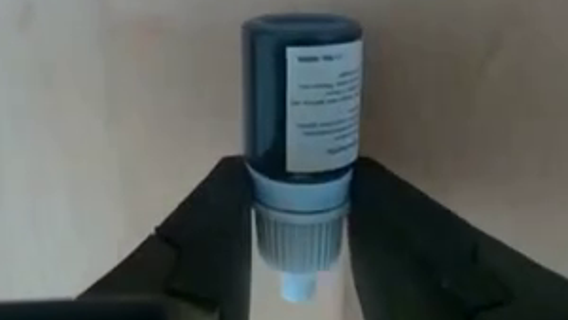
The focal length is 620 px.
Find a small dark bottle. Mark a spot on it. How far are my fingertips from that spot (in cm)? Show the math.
Where the fingertips would meet: at (300, 180), depth ≈ 11.0 cm
Small dark bottle: at (300, 101), depth ≈ 8.4 cm
Forward = object depth - fingertip depth = 8.4 - 11.0 = -2.6 cm
Right of the fingertips ≈ -0.2 cm
Down from the fingertips ≈ -1.5 cm
Straight-line distance = √(forward² + right² + down²) = √((-2.6)² + (-0.2)² + (-1.5)²) = 3.0 cm
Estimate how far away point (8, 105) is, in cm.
12.3
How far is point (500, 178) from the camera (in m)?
0.099
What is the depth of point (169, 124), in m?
0.114
